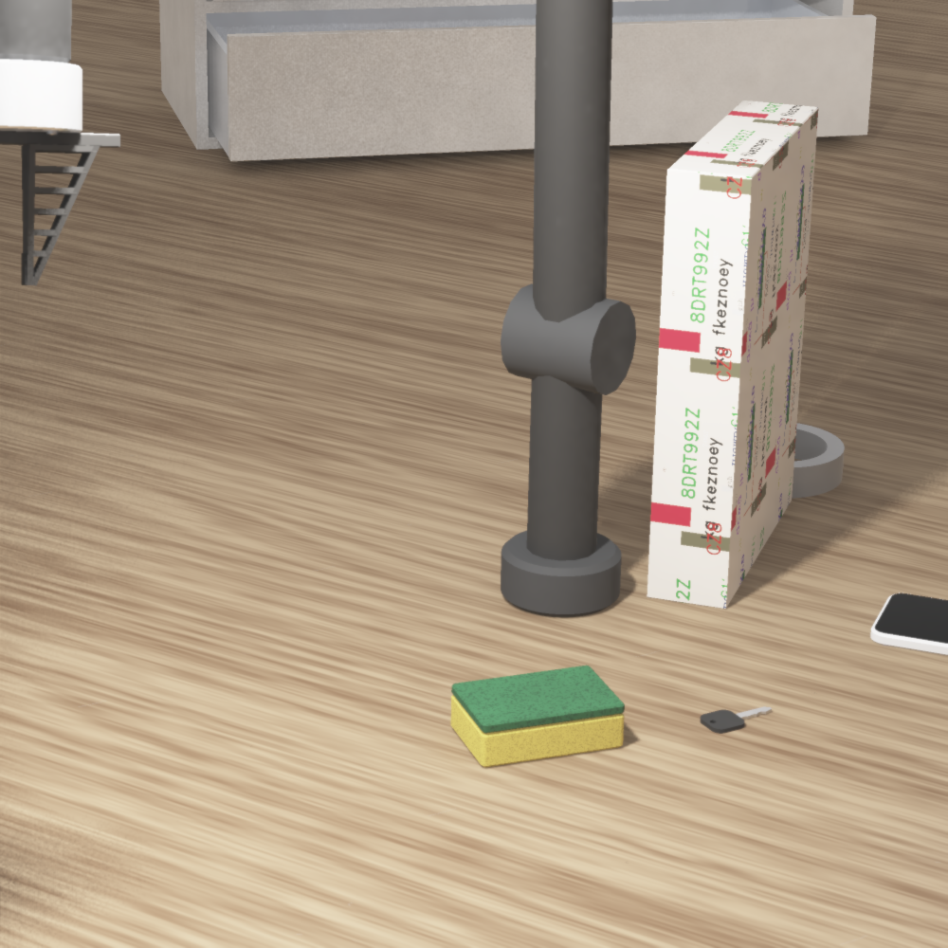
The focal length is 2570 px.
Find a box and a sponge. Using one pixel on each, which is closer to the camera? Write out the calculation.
Box: pixel (730, 348), depth ≈ 163.8 cm
Sponge: pixel (537, 716), depth ≈ 148.5 cm
Depths: 148.5 < 163.8
Answer: sponge
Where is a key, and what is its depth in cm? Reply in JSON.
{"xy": [729, 720], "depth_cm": 154.3}
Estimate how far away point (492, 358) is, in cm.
217.7
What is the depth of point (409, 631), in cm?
165.9
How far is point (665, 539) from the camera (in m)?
1.698
